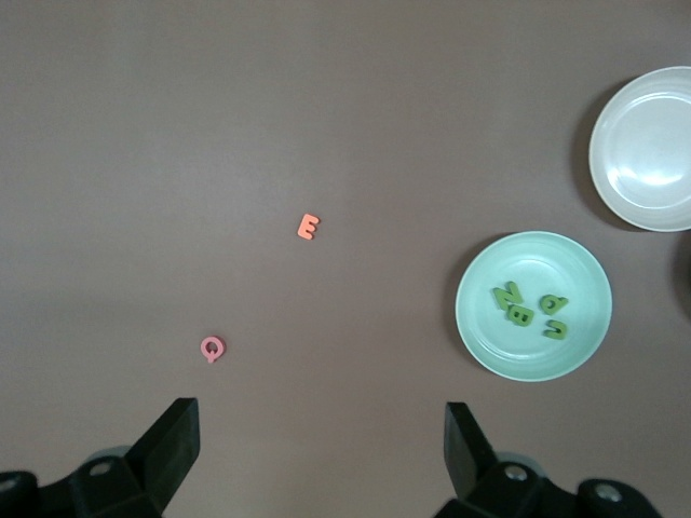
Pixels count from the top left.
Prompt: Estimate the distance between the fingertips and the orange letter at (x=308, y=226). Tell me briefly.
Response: Something like 0.422 m.

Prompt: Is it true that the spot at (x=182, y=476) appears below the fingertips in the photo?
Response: Yes.

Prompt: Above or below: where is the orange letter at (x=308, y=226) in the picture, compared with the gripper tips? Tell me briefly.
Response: In the picture, the orange letter at (x=308, y=226) is above the gripper tips.

